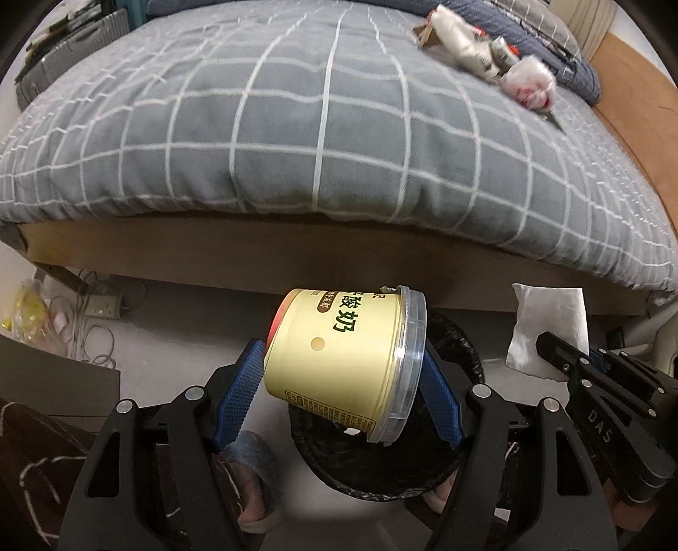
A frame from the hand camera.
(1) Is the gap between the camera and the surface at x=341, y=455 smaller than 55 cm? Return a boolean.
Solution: True
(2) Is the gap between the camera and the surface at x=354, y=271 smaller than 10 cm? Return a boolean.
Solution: False
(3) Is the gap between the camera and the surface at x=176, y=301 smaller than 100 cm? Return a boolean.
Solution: True
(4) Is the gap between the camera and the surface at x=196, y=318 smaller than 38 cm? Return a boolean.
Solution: False
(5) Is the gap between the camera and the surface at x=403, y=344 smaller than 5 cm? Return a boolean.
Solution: False
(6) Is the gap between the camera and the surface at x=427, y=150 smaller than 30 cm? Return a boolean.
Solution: True
